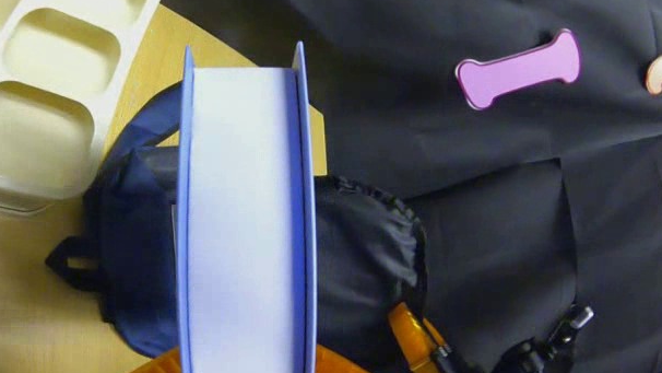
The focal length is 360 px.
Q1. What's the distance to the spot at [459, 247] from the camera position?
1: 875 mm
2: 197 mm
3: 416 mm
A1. 1

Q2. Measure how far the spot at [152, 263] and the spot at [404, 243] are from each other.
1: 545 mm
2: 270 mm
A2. 2

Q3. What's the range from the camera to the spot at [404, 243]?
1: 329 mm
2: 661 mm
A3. 1

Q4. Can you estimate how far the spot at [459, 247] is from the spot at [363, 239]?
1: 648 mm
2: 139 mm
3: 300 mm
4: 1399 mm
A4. 1

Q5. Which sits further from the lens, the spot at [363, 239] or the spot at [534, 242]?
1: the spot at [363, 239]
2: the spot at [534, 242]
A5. 2

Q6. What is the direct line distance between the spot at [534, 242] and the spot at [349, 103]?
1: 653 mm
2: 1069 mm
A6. 1

